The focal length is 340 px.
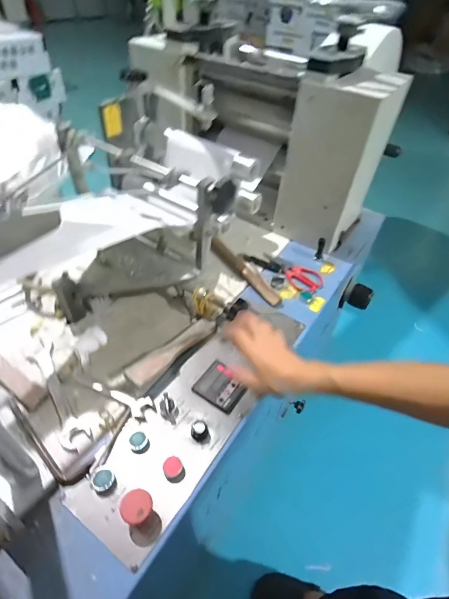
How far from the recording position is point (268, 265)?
827 millimetres

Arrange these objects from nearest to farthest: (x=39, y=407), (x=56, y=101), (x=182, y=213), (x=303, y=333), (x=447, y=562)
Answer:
(x=39, y=407)
(x=303, y=333)
(x=182, y=213)
(x=447, y=562)
(x=56, y=101)

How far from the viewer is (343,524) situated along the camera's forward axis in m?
1.24

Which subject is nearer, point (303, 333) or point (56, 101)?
point (303, 333)

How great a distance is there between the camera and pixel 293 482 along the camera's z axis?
4.365 feet

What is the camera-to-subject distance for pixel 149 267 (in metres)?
0.66

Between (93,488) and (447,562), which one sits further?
(447,562)

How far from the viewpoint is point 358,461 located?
126.6 cm

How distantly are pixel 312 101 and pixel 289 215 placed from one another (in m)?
0.26

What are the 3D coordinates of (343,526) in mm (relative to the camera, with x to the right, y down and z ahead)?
(425, 811, 1232)

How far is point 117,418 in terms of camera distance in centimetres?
53.3

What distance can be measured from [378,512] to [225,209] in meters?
1.22

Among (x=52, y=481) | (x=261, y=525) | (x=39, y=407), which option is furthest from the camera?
(x=261, y=525)

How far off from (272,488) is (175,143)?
1.25 m

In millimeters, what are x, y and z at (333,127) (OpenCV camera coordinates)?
(215, -338, 681)

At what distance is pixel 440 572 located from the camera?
1.06 m

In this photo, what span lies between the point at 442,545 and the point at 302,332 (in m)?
0.96

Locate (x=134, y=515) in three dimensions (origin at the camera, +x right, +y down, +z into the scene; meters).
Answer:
(-0.109, 0.262, 0.420)

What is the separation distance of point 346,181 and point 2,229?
0.64 metres

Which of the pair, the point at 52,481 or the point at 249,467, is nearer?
the point at 52,481

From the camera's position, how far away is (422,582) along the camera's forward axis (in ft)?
3.54

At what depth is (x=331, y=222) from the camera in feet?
2.69

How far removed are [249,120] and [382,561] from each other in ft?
4.69
